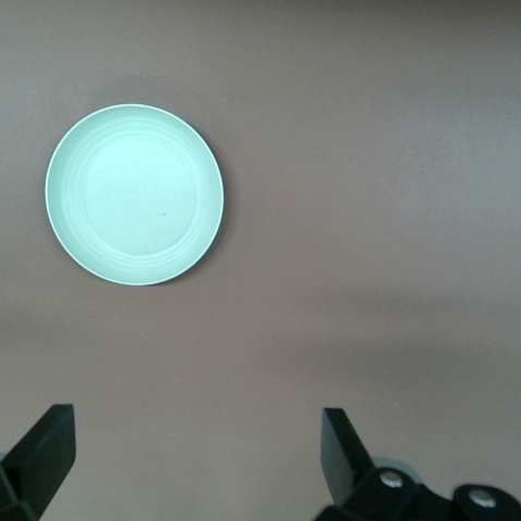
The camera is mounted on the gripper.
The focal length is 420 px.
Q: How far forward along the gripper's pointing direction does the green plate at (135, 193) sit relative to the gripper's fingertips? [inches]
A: 15.7
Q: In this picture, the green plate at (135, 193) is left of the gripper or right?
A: left
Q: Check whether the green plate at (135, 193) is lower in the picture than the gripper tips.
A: no
